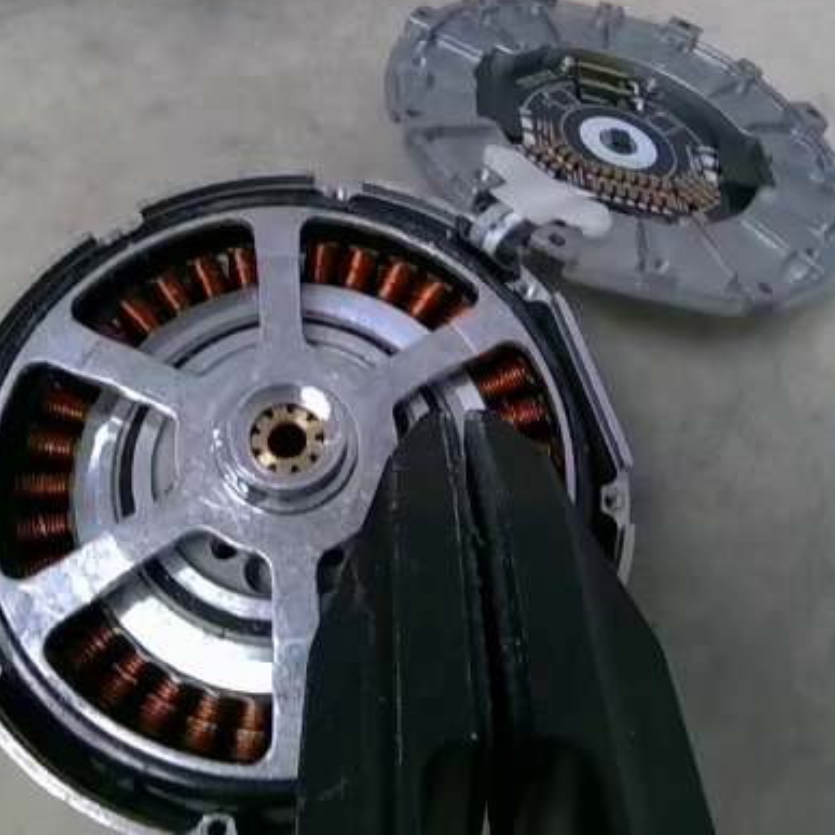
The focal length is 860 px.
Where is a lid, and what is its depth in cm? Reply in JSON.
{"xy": [665, 175], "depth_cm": 14.4}
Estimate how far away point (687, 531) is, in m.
0.126
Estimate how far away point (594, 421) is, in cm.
10.6
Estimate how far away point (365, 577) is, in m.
0.072
